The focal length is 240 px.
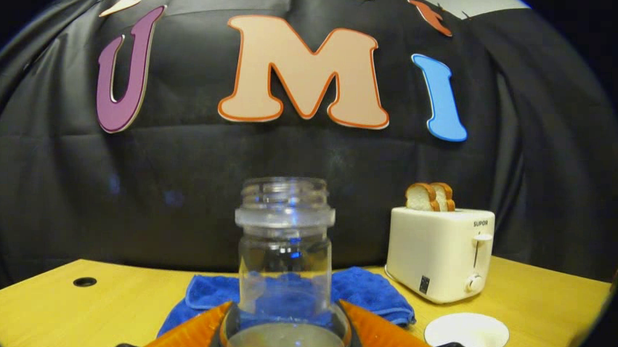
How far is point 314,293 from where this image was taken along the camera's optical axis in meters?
0.081

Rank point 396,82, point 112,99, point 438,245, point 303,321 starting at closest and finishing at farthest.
1. point 303,321
2. point 438,245
3. point 112,99
4. point 396,82

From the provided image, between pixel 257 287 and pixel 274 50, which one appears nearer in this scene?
pixel 257 287

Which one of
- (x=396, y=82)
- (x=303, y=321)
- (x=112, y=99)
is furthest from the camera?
(x=396, y=82)

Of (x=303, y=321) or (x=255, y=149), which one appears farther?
(x=255, y=149)

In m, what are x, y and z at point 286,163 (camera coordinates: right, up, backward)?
(-0.041, 0.021, -0.422)

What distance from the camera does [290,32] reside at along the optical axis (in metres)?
0.431

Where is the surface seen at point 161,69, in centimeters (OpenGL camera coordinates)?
(-30.1, 27.1, -37.8)

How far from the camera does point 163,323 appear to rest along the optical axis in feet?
0.632

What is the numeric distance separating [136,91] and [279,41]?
30.8cm

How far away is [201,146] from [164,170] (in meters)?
0.090

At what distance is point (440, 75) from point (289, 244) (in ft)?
2.176

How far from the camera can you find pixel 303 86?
428 millimetres

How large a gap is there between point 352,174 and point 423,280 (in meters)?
0.256

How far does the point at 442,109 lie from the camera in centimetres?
50.2

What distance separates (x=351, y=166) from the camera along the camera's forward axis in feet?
1.476

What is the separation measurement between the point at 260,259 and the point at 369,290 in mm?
249

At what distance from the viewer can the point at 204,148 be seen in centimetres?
39.3

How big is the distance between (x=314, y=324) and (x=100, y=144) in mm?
543

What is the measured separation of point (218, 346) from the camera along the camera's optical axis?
0.223ft

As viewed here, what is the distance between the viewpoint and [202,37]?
0.402 m

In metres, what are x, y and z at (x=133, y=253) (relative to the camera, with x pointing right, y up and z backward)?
(-0.373, -0.181, -0.360)
